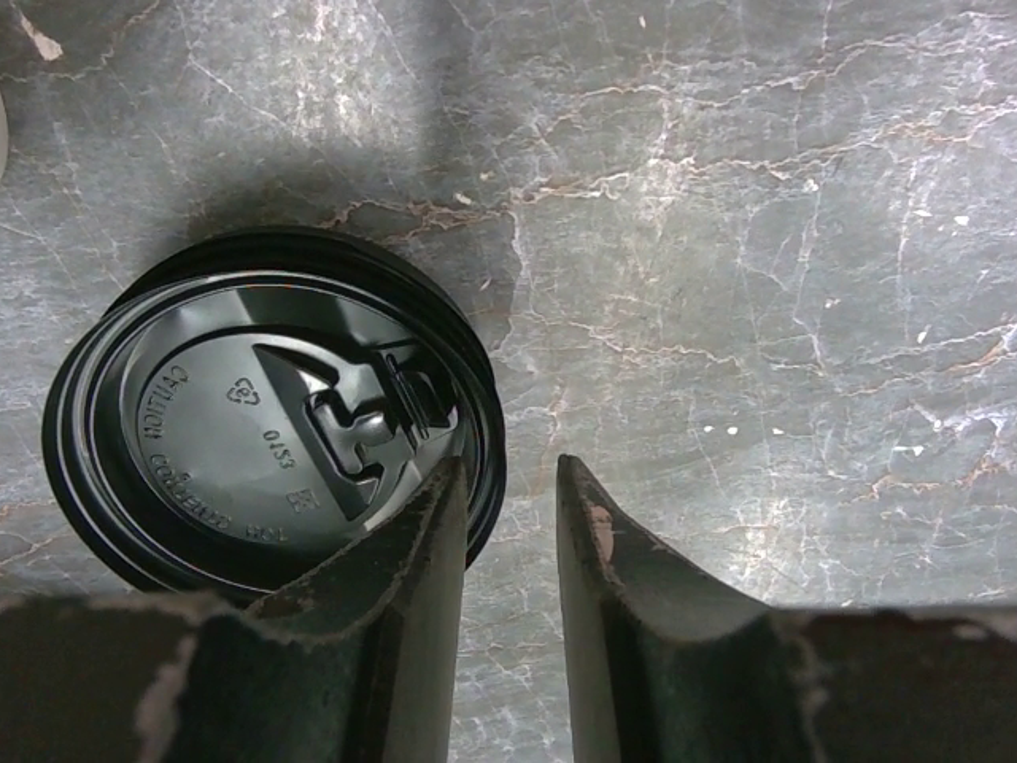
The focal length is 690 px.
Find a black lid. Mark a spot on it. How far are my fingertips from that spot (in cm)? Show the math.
Where the fingertips would meet: pixel (509, 470), depth ≈ 14.9 cm
Black lid: pixel (275, 382), depth ≈ 14.2 cm
Ahead = object depth − fingertip depth = 14.2 − 14.9 = -0.7 cm
Right of the fingertips ≈ -4.8 cm
Down from the fingertips ≈ -1.9 cm
Distance = √(ahead² + right² + down²) = √((-0.7)² + (-4.8)² + (-1.9)²) = 5.2 cm
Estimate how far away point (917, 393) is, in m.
0.194
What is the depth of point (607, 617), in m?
0.069
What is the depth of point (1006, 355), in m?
0.189
